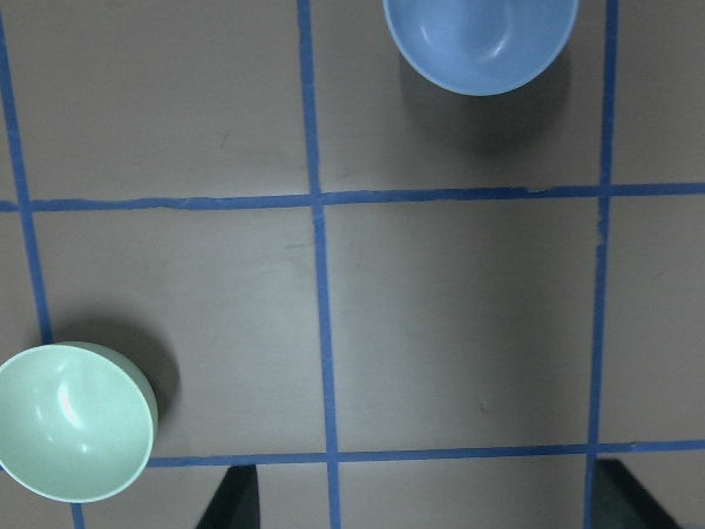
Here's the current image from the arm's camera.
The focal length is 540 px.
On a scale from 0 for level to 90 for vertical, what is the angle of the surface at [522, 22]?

49°

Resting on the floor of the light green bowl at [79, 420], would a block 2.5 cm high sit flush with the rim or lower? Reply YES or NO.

YES

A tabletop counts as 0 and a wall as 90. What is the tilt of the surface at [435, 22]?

9°

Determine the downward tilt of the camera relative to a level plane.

79°

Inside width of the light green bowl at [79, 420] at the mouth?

12.5 cm

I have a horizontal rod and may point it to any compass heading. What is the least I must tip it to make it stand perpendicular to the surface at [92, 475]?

35°

